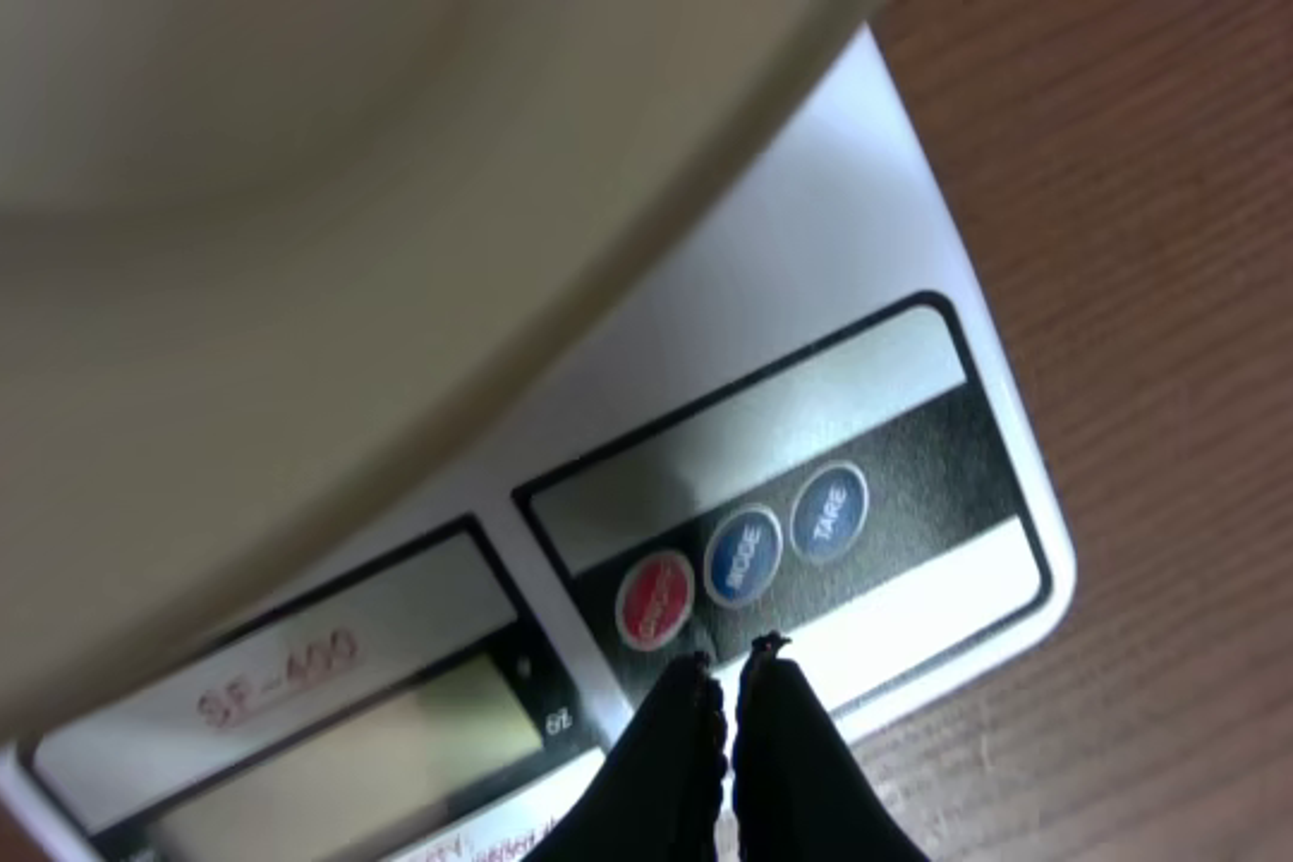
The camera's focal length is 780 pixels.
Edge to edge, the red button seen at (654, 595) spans 1.1 cm.
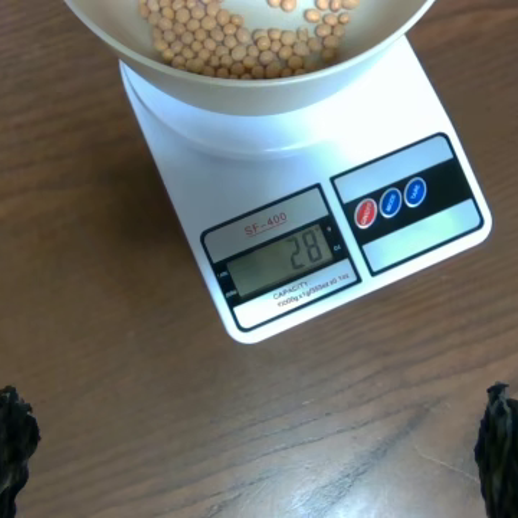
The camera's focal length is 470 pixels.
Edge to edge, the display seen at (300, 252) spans 1.9 cm.
